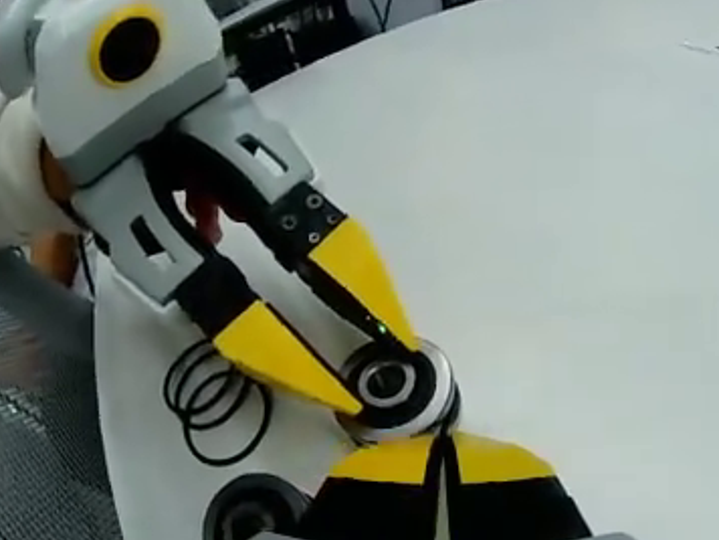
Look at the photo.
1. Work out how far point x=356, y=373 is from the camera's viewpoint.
14.3 centimetres
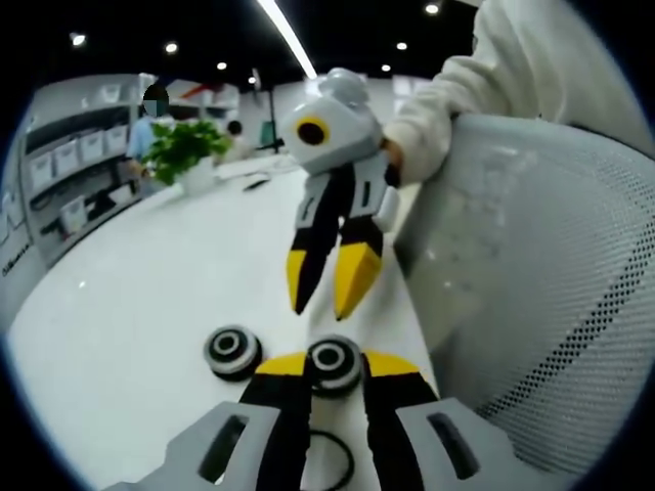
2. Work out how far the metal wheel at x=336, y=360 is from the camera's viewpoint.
11.9 centimetres
